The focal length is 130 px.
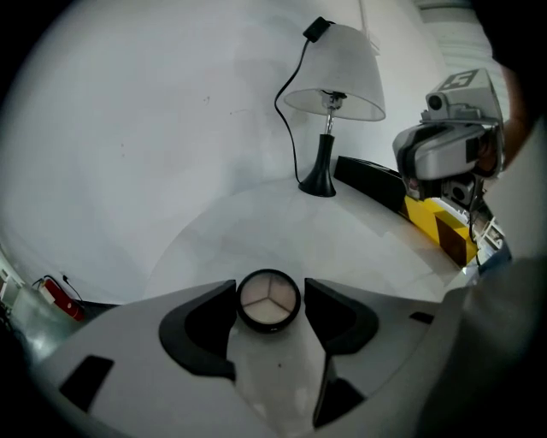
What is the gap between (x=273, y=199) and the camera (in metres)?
0.259

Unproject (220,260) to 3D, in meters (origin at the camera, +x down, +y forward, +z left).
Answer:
(0.047, 0.133, 0.056)

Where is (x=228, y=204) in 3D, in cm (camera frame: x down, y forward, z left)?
(-2.7, 23.8, 8.3)

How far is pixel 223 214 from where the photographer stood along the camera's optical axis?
0.686 ft

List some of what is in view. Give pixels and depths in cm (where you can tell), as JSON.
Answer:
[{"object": "lamp", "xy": [334, 80]}, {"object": "white counter", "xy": [281, 230], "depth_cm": 18.2}, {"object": "round compact", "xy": [268, 302], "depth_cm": 8.5}]

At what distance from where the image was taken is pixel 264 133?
30.7cm

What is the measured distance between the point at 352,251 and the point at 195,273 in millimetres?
190

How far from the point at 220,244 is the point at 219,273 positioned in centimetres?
4.2

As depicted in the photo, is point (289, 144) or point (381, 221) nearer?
point (381, 221)

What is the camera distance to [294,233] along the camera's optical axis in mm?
178

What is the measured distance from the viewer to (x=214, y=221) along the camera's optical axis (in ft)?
0.631

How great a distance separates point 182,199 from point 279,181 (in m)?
0.284

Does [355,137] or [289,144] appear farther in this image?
[355,137]

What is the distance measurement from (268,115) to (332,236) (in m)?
0.329

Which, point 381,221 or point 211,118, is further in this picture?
point 211,118

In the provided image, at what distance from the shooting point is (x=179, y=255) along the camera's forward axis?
5.21 inches

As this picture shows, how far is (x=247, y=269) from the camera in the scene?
126 mm

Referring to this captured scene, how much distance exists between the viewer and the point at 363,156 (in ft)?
1.503
